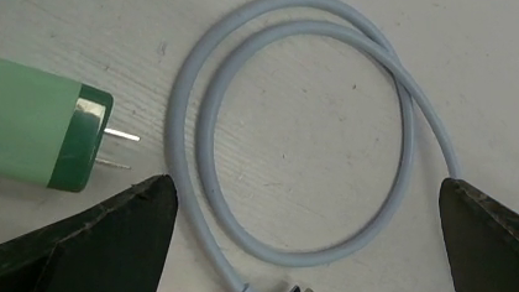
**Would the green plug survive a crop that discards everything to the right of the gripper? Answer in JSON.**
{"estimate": "yes"}

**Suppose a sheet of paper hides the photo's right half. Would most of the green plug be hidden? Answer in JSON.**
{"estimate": "no"}

